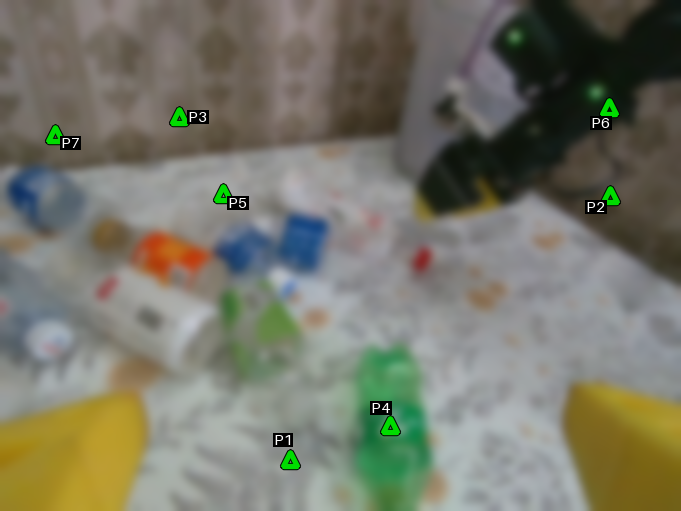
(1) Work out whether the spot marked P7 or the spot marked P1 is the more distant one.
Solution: The spot marked P7, I'd say.
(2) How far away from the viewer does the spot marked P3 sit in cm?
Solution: Roughly 64.8 cm.
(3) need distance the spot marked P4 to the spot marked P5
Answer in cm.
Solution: 43.2 cm or so.
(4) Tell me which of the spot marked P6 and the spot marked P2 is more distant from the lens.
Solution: The farther one is the spot marked P2.
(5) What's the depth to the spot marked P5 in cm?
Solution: 61.6 cm from the camera.
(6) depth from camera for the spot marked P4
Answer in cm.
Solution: 31.5 cm from the camera.
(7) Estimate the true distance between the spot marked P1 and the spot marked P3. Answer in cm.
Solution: I get 53.9 cm.
